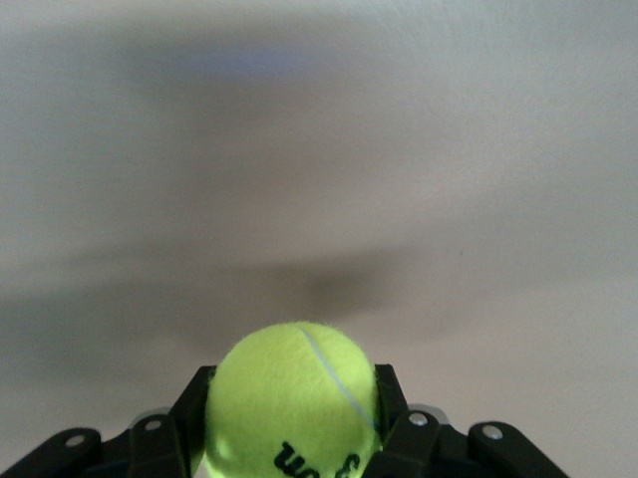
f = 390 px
Camera distance of the ball near (293,397), in cm? Number only.
11.5

how far away is pixel (335,217) from the camera in this shot
[cm] Number only.
18.4

Measure the straight-line distance from the ball near (293,397) to pixel (335,217). [cm] Number only.
9.1

